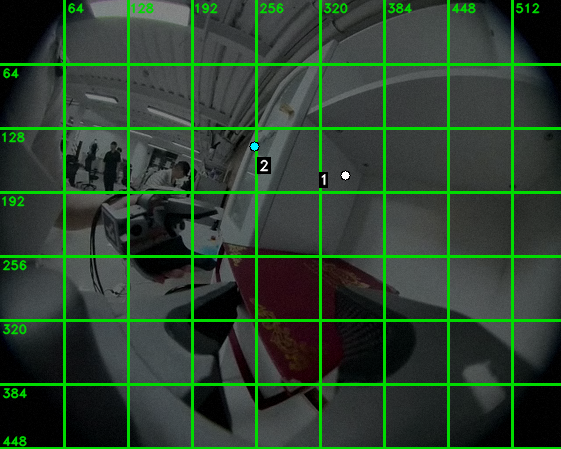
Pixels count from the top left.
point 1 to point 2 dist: 0.287 m
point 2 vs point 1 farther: point 2
